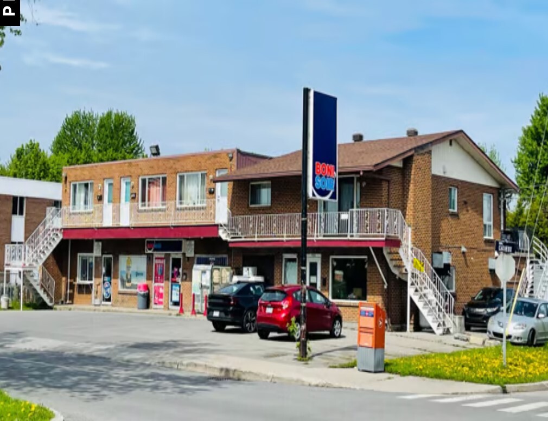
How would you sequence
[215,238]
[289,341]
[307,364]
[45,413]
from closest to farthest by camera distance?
[45,413] < [307,364] < [289,341] < [215,238]

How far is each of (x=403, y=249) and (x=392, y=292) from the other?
2.00m

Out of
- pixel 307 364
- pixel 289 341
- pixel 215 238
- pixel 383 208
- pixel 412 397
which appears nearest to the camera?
pixel 412 397

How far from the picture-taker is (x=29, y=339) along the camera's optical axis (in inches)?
923

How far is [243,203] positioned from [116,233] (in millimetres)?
7548

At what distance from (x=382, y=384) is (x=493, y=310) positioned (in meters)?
14.0

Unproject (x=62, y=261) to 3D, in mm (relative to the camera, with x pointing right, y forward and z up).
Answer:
(-11609, 42500, -2809)

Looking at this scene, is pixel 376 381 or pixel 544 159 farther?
pixel 544 159

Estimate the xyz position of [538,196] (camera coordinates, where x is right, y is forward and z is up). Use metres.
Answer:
(17.56, 51.50, 0.95)

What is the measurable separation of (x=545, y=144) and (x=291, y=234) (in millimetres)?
28829

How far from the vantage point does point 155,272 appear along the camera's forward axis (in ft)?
125

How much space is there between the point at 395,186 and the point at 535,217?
20477 mm

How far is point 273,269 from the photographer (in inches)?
1305

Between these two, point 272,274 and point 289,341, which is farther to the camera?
point 272,274

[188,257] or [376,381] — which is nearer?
[376,381]

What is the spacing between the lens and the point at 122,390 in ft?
45.9

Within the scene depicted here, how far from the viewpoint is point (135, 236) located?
37.2 meters

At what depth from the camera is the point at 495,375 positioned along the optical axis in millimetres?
16828

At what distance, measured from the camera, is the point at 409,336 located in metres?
26.8

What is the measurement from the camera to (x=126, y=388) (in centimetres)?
1433

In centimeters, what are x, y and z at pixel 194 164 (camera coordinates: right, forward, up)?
(-375, 3662, 216)

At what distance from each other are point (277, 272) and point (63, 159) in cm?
4590

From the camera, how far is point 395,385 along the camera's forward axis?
1588cm
